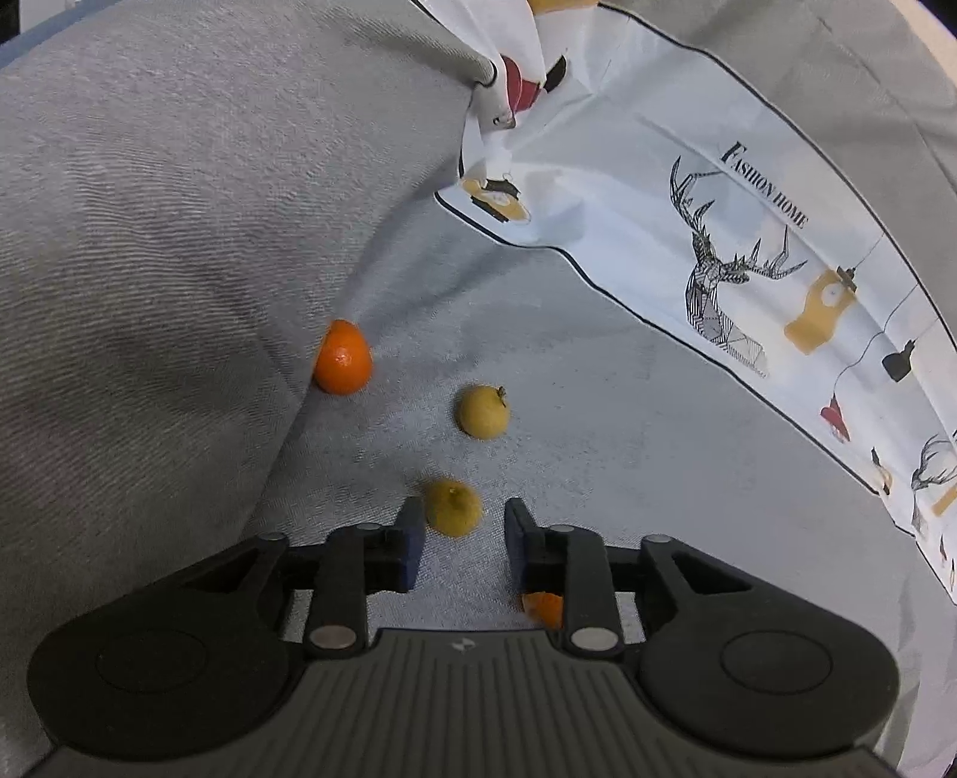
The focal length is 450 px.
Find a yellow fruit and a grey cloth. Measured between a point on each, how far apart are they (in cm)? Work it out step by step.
Yellow fruit: at (483, 414), depth ≈ 23.3 cm
Grey cloth: at (221, 179), depth ≈ 8.9 cm
Gap across the image ≈ 9.3 cm
Depth gap = 23.3 - 8.9 = 14.4 cm
Straight-line distance = √(gap across the image² + depth gap²) = √(9.3² + 14.4²) = 17.1 cm
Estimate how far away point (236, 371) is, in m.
0.112
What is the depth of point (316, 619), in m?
0.065
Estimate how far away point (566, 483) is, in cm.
25.6
